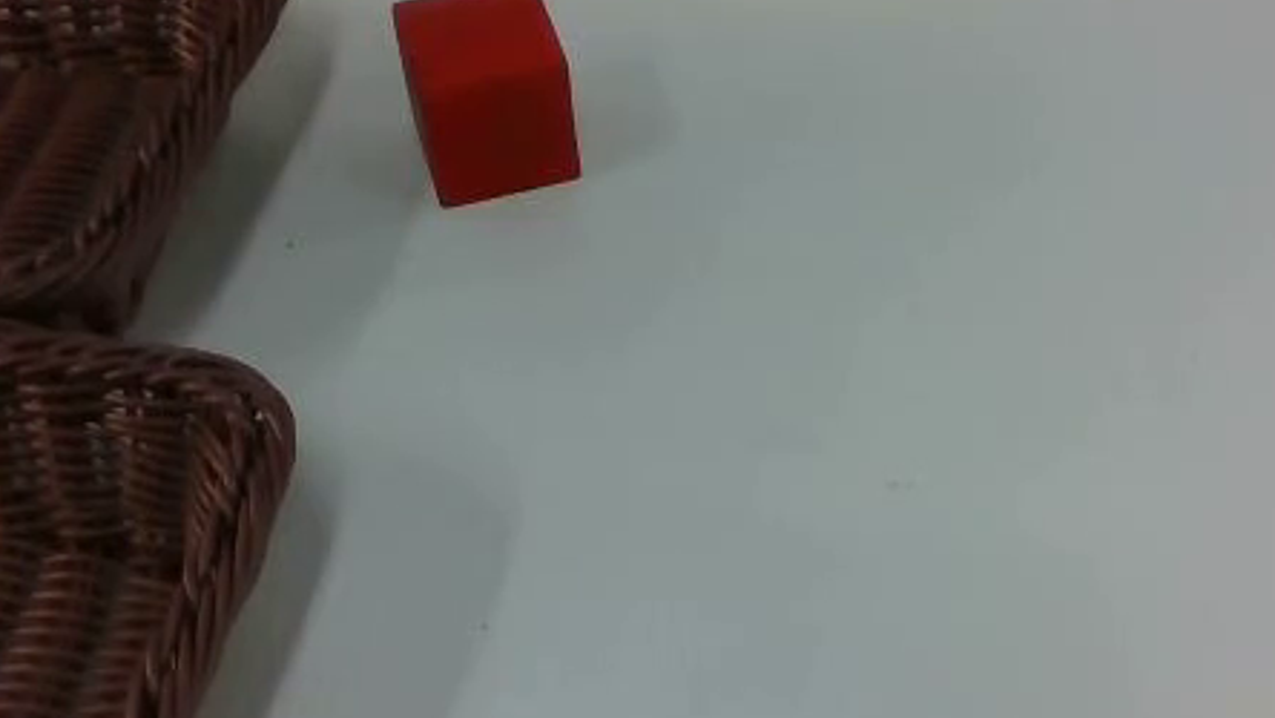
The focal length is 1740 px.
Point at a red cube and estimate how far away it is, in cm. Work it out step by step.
Location: (483, 87)
Opposite edges: (411, 108), (568, 73)
Size in the image = √((568 - 411)² + (108 - 73)²) = 161 px
Real size ≈ 5.1 cm
Distance from the camera = focal length · real size / size in the image = 1740 · 5.1 / 161 = 55.1 cm
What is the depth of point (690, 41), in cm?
63.4
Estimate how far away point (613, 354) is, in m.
0.53
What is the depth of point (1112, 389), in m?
0.51
